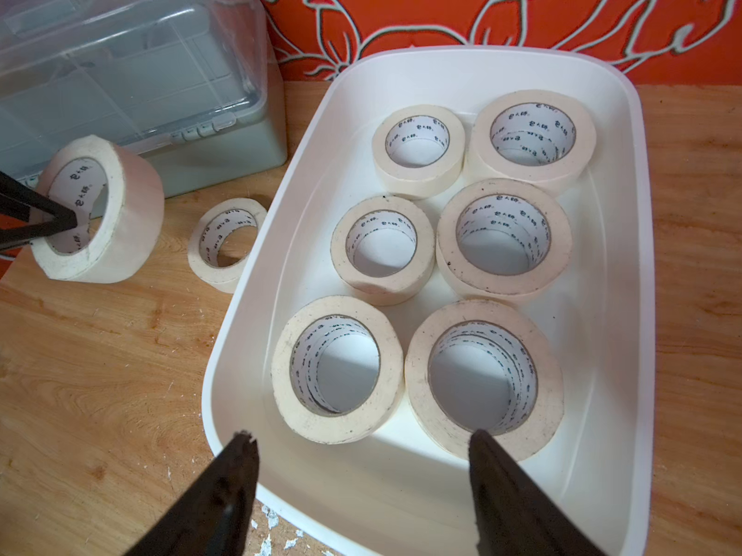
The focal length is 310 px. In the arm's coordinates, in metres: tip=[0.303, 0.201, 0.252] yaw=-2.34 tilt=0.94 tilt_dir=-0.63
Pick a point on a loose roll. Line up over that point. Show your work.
Loose roll: at (226, 243)
Where the gripper would land: (408, 444)
Gap right in the picture: about -0.241 m
Gap up in the picture: about 0.233 m
Picture right, in the arm's axes = (cos(yaw), sin(yaw)) = (cos(-2.34), sin(-2.34)) = (-0.696, -0.718)
Picture up, in the arm's axes = (-sin(yaw), cos(yaw)) = (0.718, -0.696)
Move = gap right * picture right + gap up * picture up = -0.241 * (-0.696, -0.718) + 0.233 * (0.718, -0.696) = (0.335, 0.011) m
Goal = tip + move = (0.303, 0.201) + (0.335, 0.011) = (0.638, 0.212) m
Distance to move = sqrt(0.335^2 + 0.011^2) = 0.335 m
Lined up before the move (within 0.02 m)? 0.335 >= 0.02, so no
